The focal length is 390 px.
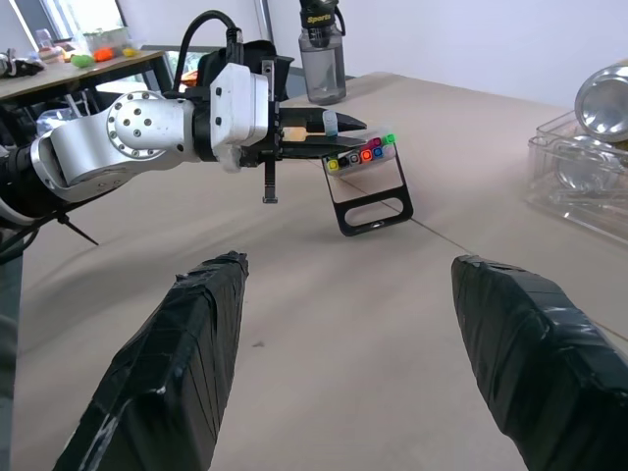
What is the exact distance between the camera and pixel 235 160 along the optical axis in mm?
298

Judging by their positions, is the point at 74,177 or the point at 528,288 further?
the point at 74,177

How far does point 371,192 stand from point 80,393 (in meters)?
0.325

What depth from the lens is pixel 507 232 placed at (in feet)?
1.234

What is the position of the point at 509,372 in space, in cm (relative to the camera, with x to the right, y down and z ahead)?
(3.6, 2.5, 7.1)

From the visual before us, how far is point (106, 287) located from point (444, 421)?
1.111ft

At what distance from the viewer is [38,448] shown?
0.857 feet

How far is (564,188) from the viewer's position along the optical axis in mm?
371

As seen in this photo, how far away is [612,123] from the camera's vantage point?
31.9 cm

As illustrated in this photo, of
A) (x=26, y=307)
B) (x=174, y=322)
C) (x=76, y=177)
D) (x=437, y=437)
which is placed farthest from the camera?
(x=26, y=307)

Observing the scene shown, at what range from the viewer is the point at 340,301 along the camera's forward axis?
1.084 feet

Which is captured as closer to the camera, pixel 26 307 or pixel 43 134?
pixel 43 134

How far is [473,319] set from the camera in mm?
89

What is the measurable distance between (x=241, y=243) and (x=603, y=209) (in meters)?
0.352

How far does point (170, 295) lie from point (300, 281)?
11.32 inches

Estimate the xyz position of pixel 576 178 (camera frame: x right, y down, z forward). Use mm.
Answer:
(245, -54, 357)

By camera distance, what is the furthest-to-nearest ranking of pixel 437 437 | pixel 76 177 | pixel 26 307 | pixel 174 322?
pixel 26 307 → pixel 76 177 → pixel 437 437 → pixel 174 322

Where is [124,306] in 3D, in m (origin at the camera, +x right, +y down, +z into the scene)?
(-0.179, 0.067, 0.365)

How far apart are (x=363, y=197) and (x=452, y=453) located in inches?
9.53

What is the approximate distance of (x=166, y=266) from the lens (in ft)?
1.333

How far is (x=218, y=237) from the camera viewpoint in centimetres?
43.5

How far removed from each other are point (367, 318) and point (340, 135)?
16.0cm

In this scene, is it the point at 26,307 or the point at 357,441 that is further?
the point at 26,307
